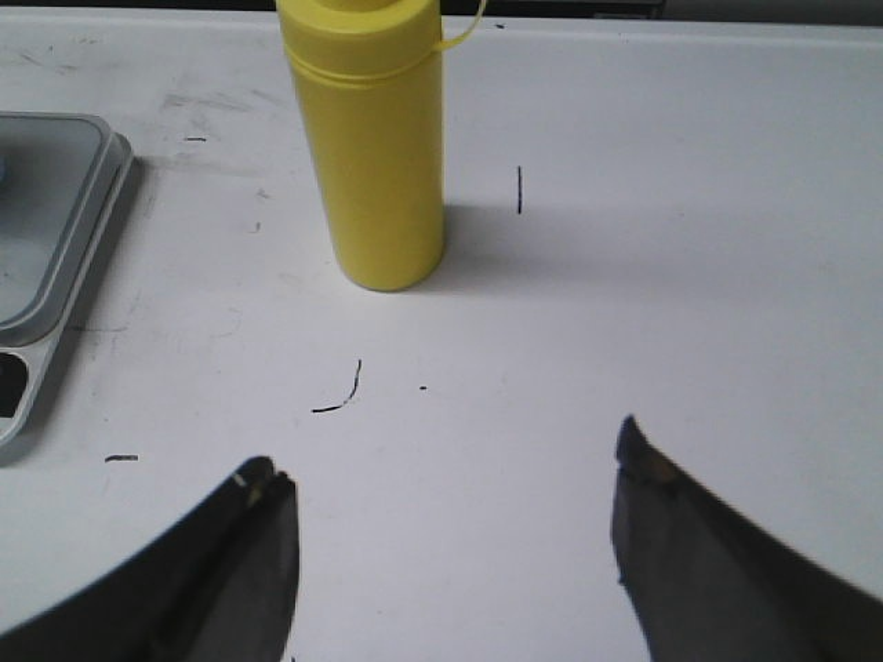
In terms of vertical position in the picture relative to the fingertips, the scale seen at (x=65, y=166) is further up.
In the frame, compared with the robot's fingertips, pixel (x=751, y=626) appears lower.
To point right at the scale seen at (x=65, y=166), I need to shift 21.0 cm left and 1.5 cm up.
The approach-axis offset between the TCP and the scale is 28.4 cm.
